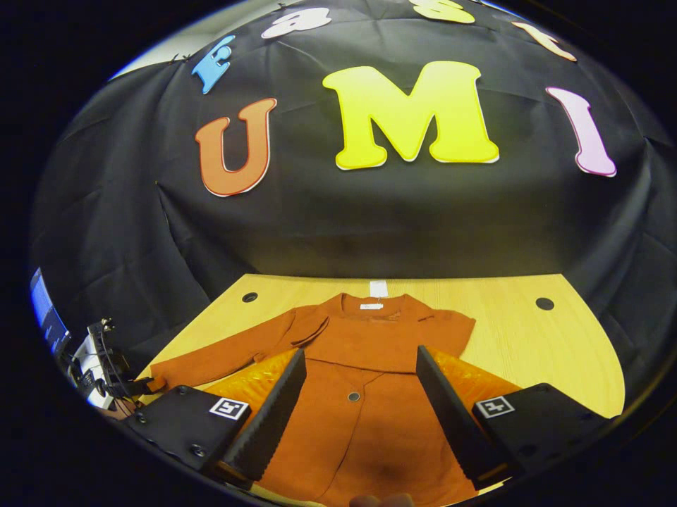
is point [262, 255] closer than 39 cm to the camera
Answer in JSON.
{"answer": false}
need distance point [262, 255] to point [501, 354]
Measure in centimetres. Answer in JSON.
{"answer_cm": 73}
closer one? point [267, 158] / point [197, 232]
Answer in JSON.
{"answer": "point [267, 158]"}
